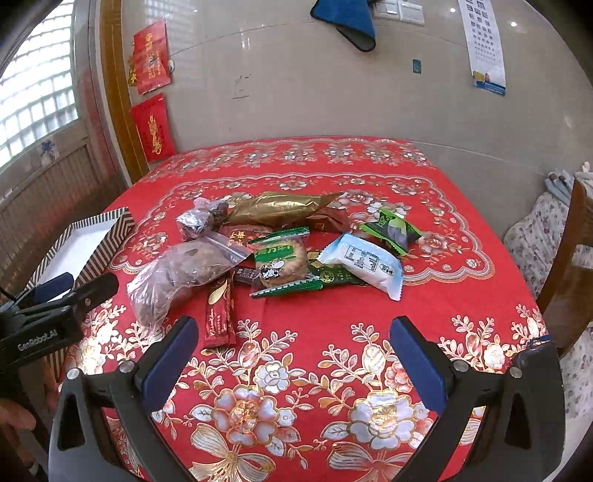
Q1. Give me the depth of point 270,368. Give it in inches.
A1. ~6.3 in

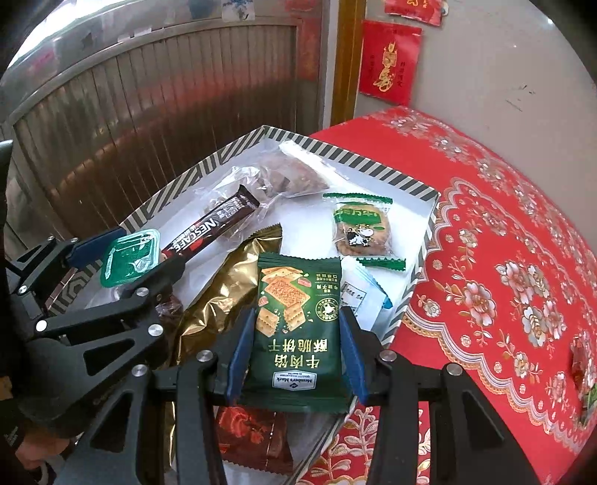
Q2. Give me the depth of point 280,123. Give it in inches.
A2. ~20.3 in

